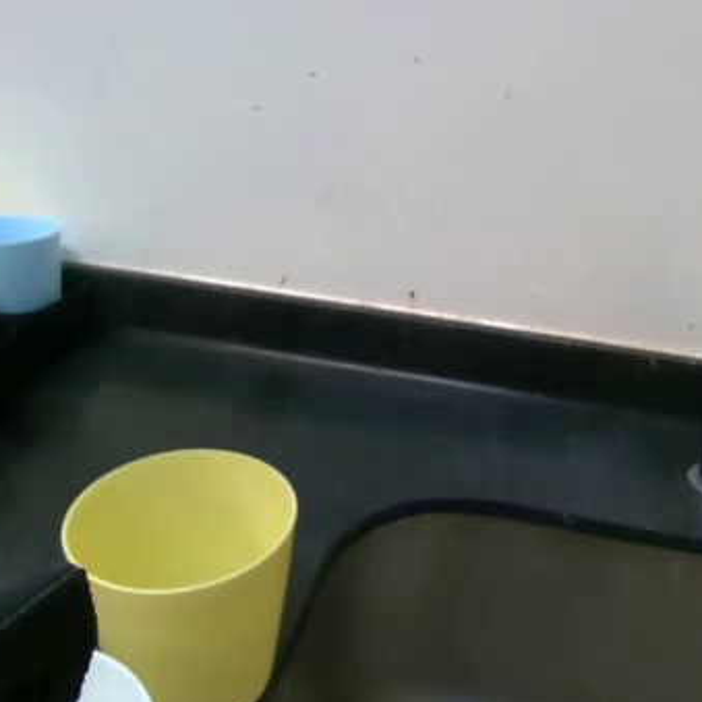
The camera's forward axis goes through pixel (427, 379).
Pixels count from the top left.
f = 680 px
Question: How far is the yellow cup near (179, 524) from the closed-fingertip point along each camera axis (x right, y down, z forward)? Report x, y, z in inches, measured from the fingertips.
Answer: [-3.8, 1.0, 6.4]

